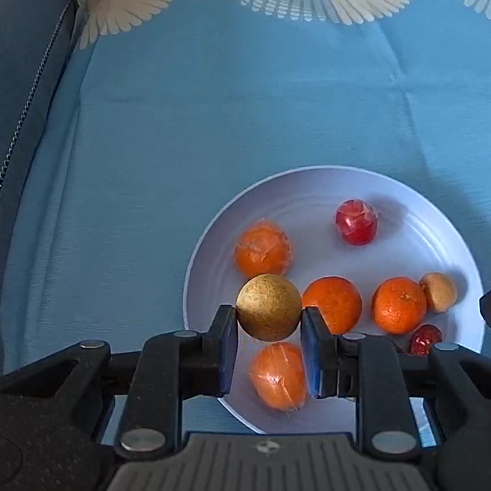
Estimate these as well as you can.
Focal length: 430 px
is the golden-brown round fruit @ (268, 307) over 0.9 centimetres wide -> Yes.
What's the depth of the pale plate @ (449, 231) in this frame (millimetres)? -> 283 millimetres.
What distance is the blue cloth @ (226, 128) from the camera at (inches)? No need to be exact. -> 14 inches.
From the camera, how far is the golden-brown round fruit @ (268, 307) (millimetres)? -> 135 millimetres.
